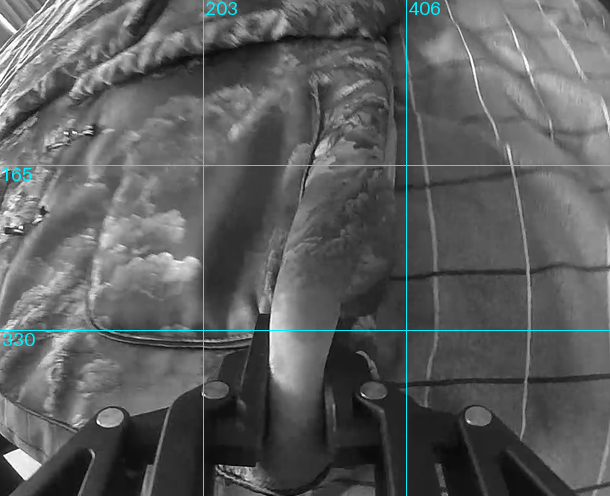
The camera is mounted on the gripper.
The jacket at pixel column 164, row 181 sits 17.6 cm from the camera.
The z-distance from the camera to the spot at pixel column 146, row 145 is 19.9 cm.
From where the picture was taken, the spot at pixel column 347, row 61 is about 19.4 cm away.
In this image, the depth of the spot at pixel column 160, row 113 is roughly 21.2 cm.
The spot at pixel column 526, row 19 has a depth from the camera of 19.5 cm.
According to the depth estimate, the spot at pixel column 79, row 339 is 14.6 cm from the camera.
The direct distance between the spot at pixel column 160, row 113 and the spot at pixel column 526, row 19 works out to 30.7 cm.
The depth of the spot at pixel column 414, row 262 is 15.4 cm.
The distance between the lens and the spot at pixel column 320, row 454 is 8.2 cm.
